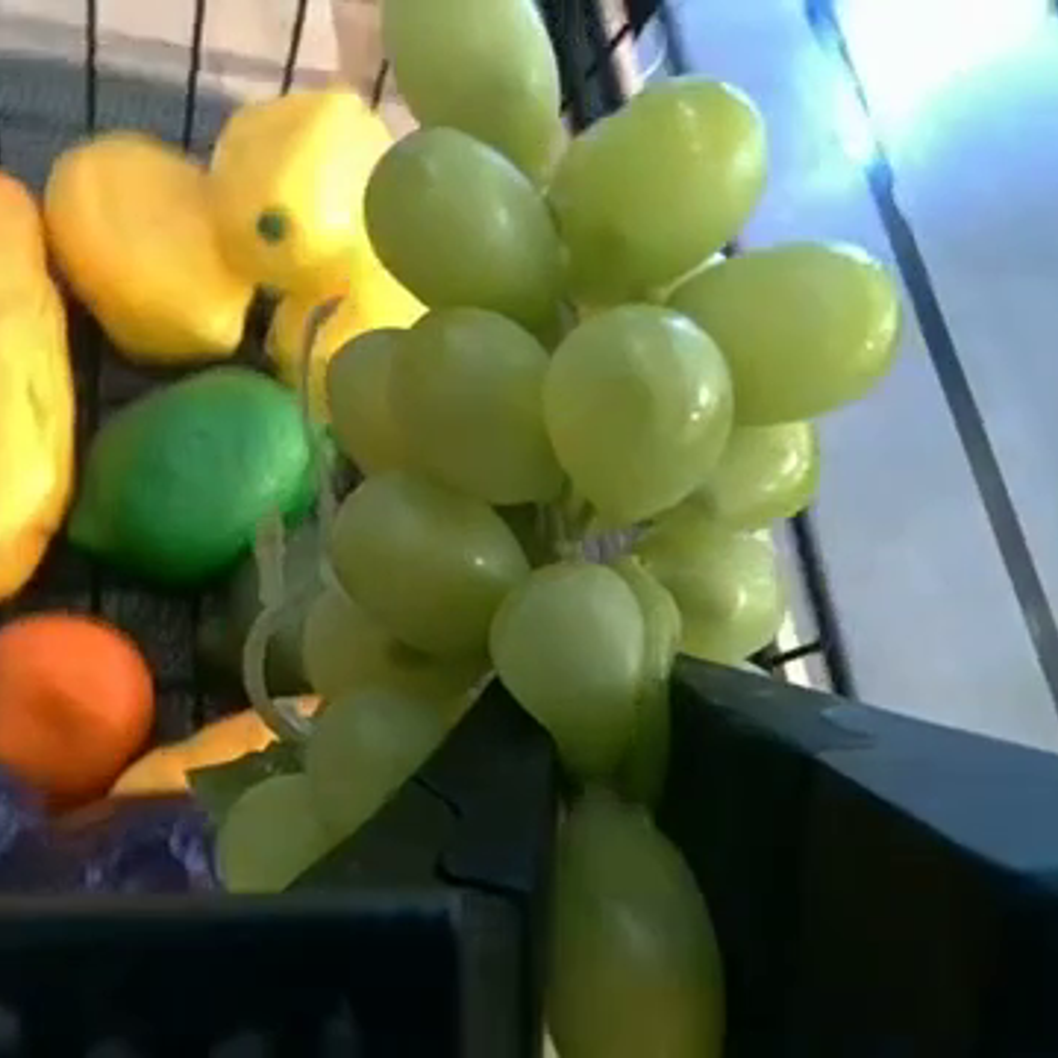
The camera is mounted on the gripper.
Prompt: Which half of the picture would contain the green lime-like fruit at [201, 459], left or right, after a flip that keeps the left and right edges where they are?
Response: left

Prompt: In the picture, is moving to the small orange fruit at [51, 709] from the centre a move towards or away from the right edge?
Response: away from

Prompt: Turn this picture through a half turn: is the small orange fruit at [51, 709] then on the left or right of it?
Response: right

